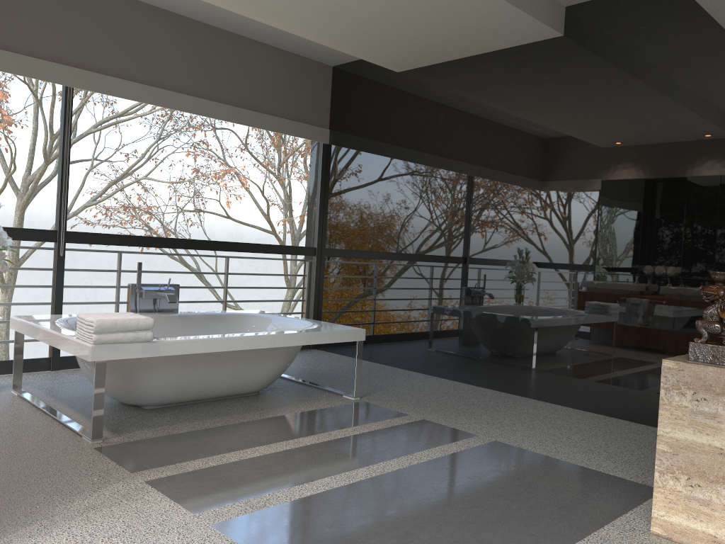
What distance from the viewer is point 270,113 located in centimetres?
610

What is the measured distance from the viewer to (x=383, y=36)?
16.4 ft

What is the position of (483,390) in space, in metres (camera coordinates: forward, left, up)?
(5.06, -0.98, -1.01)

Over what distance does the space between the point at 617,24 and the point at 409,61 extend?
1802 mm

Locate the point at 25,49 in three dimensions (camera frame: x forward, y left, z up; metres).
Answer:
(4.56, 2.45, 1.57)

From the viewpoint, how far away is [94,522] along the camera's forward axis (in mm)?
2302

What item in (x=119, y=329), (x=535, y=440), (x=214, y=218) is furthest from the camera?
(x=214, y=218)

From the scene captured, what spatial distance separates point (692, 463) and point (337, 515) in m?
1.38

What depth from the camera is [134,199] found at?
6744 millimetres

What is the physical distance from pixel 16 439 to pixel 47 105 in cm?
419

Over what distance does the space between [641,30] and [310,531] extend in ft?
12.9

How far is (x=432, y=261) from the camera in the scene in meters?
5.60

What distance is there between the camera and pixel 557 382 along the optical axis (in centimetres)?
471

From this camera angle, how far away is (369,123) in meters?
6.21

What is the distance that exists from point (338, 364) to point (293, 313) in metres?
4.73

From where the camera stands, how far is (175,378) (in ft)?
12.4

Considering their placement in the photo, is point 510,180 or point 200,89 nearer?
point 510,180

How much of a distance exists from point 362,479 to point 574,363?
2329mm

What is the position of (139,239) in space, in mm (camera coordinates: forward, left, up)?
(5278, 1872, 224)

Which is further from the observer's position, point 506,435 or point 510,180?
point 510,180

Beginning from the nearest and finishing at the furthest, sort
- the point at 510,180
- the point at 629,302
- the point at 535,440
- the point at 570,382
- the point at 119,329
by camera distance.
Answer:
the point at 119,329
the point at 535,440
the point at 629,302
the point at 570,382
the point at 510,180

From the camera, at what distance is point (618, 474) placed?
10.4 ft

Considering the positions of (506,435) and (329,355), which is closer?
(506,435)
